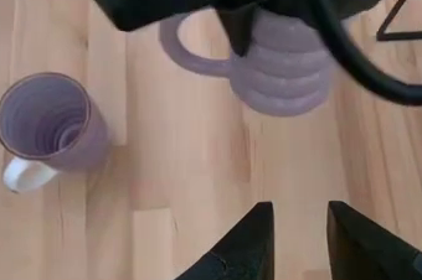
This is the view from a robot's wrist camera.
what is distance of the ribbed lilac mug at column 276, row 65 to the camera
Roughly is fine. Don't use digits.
twenty-eight centimetres
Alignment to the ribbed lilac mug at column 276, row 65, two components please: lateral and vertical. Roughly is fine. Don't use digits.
zero centimetres left, then one centimetre up
